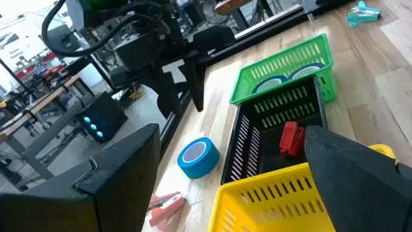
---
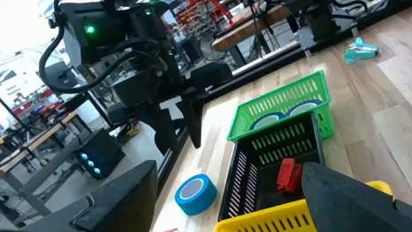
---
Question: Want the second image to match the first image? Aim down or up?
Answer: Down.

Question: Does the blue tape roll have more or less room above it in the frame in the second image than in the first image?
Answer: More.

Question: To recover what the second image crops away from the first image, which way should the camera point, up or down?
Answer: Down.

